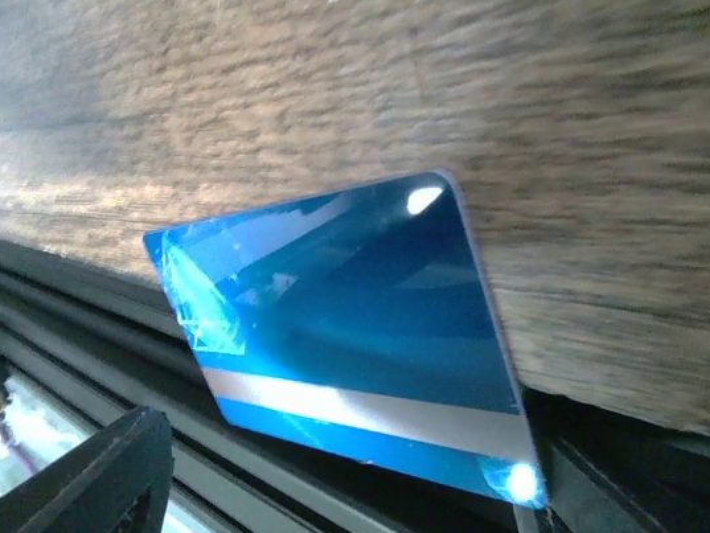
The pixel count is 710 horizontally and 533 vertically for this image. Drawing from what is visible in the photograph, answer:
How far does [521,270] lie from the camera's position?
2.50 inches

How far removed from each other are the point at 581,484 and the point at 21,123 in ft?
0.503

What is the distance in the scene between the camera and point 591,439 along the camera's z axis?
7.6cm

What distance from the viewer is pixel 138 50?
90mm

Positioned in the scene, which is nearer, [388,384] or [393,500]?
[388,384]

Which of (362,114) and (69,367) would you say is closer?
(362,114)

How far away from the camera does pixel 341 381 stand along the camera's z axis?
0.096 m

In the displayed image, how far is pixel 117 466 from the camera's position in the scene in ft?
0.228

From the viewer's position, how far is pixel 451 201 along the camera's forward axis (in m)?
0.065

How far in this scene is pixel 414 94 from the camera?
0.062 meters

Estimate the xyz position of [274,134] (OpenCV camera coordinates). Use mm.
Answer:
(-12, -20, 79)

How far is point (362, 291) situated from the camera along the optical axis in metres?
0.082

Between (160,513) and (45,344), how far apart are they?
0.549ft

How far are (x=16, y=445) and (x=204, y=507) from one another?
0.289 m

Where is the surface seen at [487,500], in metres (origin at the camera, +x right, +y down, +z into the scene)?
(0.025, 0.044, 0.098)

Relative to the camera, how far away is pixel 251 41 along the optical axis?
0.073 m

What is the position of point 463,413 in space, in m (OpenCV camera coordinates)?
(0.017, 0.023, 0.081)

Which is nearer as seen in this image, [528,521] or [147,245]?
[528,521]

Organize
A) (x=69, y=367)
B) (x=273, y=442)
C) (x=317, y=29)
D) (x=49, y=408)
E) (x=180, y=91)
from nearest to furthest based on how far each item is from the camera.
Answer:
(x=317, y=29), (x=180, y=91), (x=273, y=442), (x=69, y=367), (x=49, y=408)

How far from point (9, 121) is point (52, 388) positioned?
0.499ft

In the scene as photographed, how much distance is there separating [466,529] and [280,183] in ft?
0.243

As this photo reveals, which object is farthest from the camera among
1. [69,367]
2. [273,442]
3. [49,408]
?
[49,408]

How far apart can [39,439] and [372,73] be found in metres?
0.345
